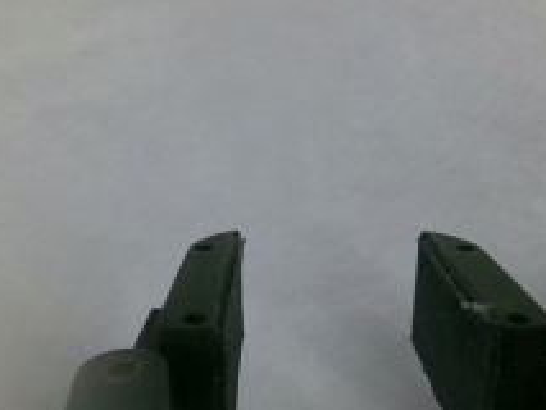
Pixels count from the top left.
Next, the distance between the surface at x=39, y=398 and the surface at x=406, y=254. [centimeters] 10.8 centimeters or so.
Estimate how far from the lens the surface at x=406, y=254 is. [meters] Close to 0.152 meters.
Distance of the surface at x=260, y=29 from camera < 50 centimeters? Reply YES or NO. YES
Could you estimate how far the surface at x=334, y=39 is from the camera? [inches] Maybe 8.2 inches.
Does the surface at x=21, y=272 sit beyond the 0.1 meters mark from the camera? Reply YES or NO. YES
